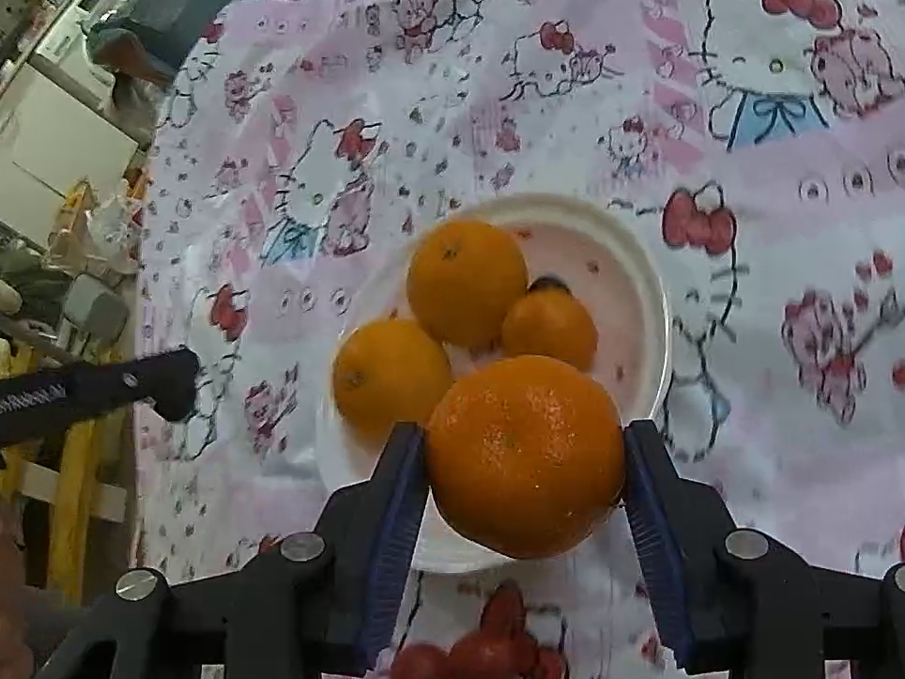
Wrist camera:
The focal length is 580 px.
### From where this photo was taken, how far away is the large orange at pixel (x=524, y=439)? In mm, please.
108 mm

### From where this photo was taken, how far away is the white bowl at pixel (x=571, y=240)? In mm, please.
294 mm

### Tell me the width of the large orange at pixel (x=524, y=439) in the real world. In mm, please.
39 mm

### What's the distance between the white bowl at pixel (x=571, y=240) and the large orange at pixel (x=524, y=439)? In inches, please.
7.7 in

